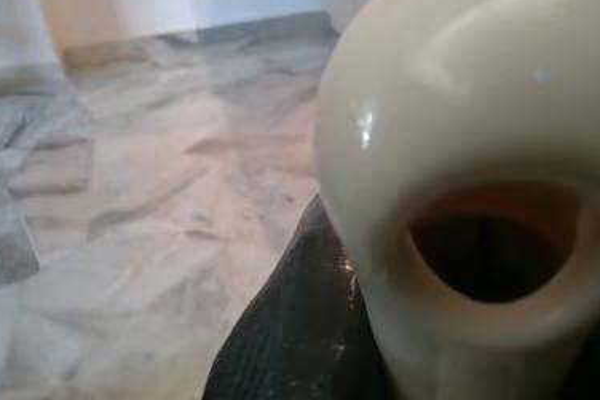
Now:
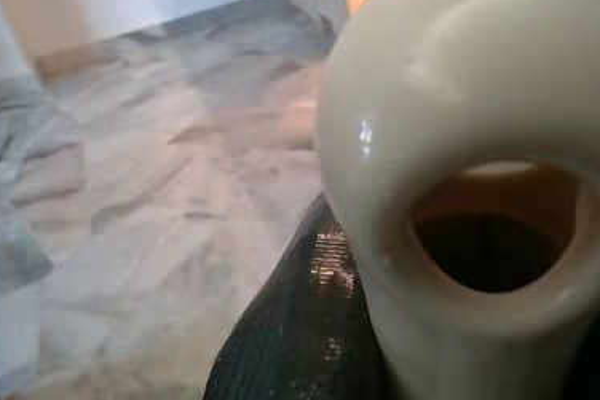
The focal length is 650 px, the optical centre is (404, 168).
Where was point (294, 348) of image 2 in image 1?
on the gripper
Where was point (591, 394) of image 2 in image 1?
on the gripper
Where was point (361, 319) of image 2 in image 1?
on the gripper
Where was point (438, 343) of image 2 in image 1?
on the gripper
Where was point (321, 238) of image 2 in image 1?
on the gripper
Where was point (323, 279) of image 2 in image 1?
on the gripper
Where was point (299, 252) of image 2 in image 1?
on the gripper
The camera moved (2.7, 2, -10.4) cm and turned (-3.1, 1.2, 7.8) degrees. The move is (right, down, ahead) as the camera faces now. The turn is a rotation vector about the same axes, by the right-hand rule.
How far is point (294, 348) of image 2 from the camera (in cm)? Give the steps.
In image 1: it moves with the camera, so can't triangulate
Estimated depth: about 6.0 cm
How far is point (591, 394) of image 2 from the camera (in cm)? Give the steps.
In image 1: it moves with the camera, so can't triangulate
Estimated depth: about 6.7 cm
